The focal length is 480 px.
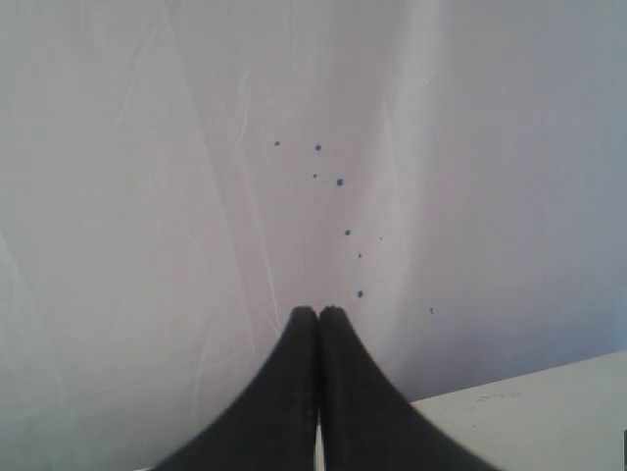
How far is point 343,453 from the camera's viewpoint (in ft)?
0.205

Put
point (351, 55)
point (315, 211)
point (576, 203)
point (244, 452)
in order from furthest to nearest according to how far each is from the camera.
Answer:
point (576, 203) → point (315, 211) → point (351, 55) → point (244, 452)

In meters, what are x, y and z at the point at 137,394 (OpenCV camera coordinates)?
(-0.161, 0.168, 0.450)

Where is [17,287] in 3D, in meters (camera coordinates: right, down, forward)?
(-0.242, 0.060, 0.400)

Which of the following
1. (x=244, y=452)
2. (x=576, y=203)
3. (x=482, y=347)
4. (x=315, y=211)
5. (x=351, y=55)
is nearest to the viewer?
(x=244, y=452)

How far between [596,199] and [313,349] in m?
0.452

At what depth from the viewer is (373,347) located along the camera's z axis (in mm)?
481

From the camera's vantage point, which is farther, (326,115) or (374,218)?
(374,218)

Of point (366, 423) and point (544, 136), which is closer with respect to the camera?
point (366, 423)

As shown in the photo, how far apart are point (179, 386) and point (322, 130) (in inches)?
10.68

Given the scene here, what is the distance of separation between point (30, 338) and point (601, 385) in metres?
0.506

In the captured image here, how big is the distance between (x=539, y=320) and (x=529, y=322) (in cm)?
1.1

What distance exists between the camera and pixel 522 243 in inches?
18.15

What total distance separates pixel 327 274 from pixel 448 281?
0.119 m

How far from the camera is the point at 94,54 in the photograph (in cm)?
34.9

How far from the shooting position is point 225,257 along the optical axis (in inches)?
16.39

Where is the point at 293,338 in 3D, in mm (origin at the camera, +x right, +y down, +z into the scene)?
(-4, 25, 98)

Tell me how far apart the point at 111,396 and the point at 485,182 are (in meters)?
0.392

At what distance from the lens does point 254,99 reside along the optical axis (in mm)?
376

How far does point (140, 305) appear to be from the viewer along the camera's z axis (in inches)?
16.54

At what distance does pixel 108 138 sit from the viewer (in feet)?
1.218

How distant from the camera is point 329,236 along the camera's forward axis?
42.5 centimetres

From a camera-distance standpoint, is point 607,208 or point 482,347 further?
point 482,347
